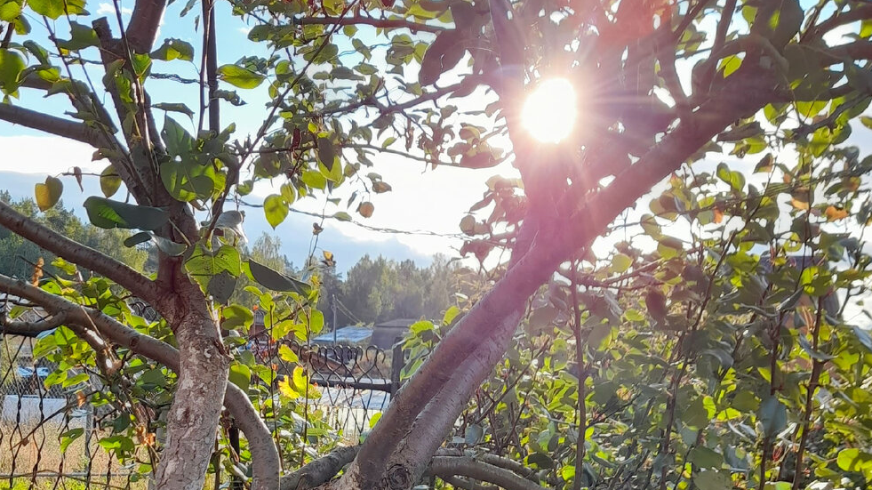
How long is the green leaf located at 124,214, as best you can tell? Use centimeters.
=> 8.8
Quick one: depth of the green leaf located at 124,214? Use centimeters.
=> 94.8
